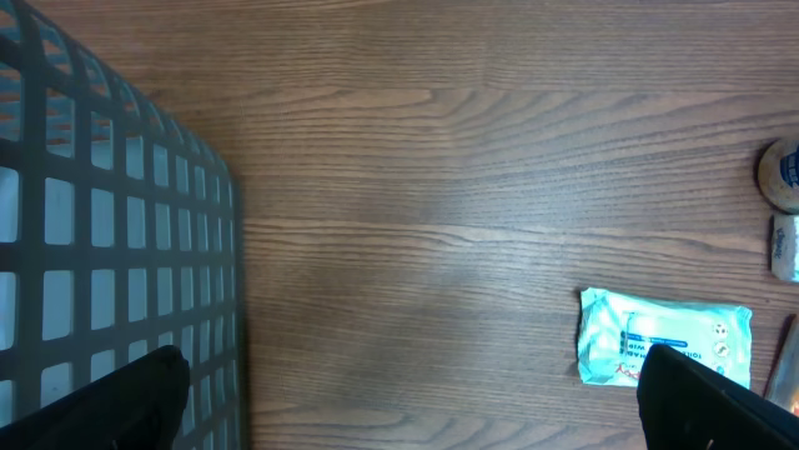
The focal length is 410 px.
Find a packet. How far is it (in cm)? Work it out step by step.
Location: (628, 323)
Endpoints: (579, 335), (751, 346)
Size in pixels = √((751 - 579)² + (346 - 335)²) = 172 px
Actual size ≈ 12.8 cm
Distance = focal length × actual size / size in pixels = 410 × 12.8 / 172 = 30.5 cm
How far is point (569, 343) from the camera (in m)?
0.337
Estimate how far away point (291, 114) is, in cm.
37.5
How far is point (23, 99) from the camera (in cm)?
14.6
